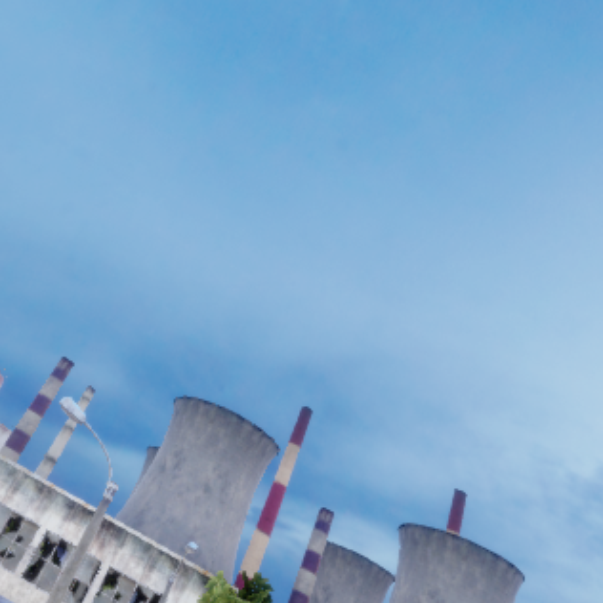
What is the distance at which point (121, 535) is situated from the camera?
122 ft

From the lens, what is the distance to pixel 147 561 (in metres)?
37.2

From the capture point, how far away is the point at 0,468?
36040 millimetres

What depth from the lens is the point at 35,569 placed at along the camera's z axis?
50.9 m
